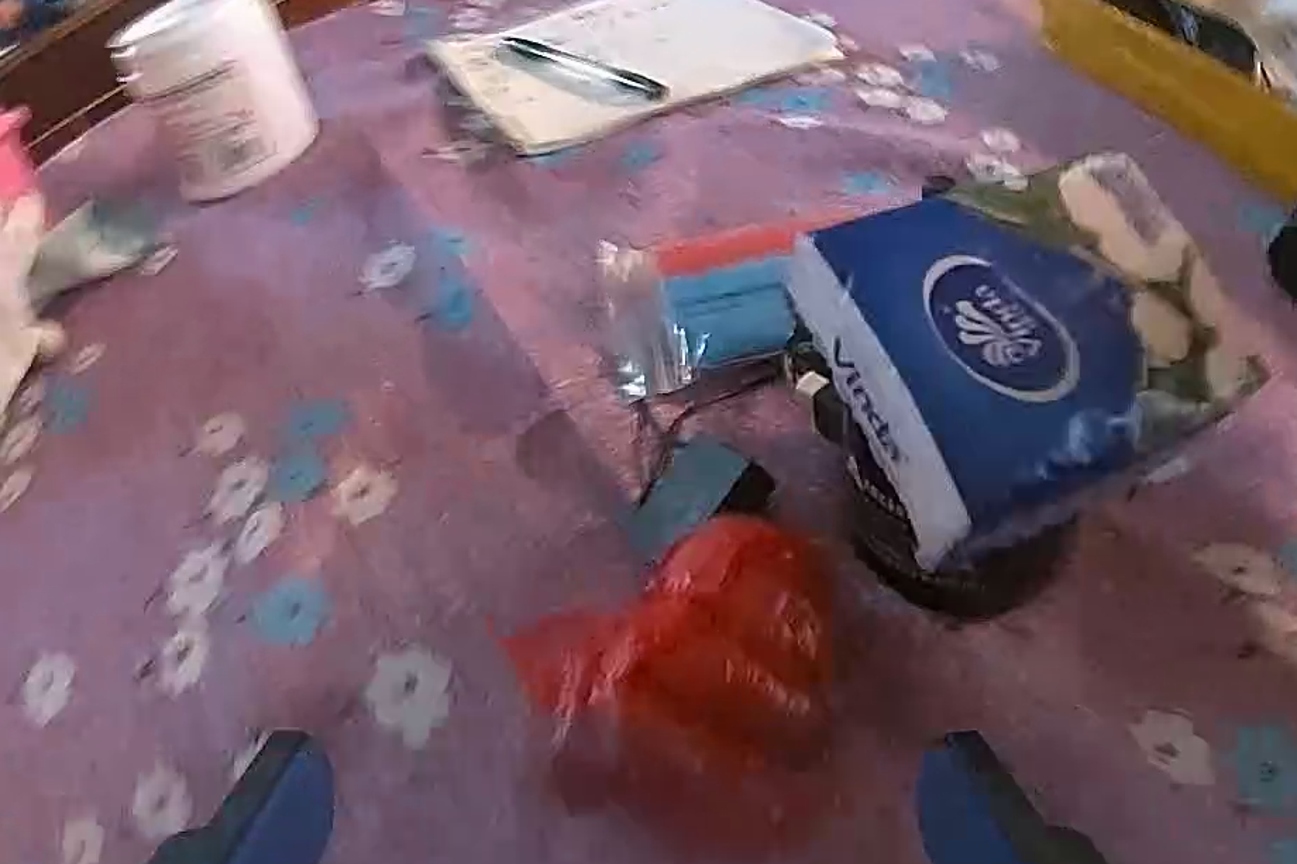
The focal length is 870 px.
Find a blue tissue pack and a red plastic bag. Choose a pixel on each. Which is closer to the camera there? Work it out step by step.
Blue tissue pack: pixel (1024, 346), depth ≈ 11.5 cm
Red plastic bag: pixel (687, 702), depth ≈ 15.1 cm
Compare the depths: 11.5 < 15.1
Closer to the camera: blue tissue pack
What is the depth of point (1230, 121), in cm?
26.0
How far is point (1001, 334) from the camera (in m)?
0.115
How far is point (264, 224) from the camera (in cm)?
37.4
